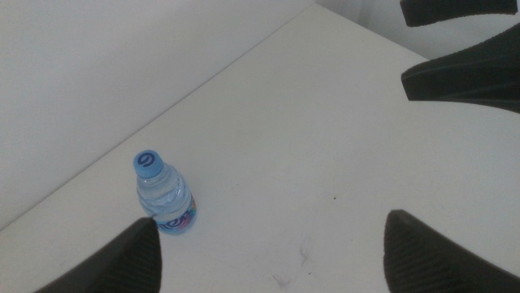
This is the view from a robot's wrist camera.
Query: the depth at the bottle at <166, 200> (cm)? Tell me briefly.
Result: In this image, the depth of the bottle at <166, 200> is roughly 47.4 centimetres.
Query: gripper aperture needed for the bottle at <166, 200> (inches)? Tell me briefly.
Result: The bottle at <166, 200> is approximately 2.4 inches in width.
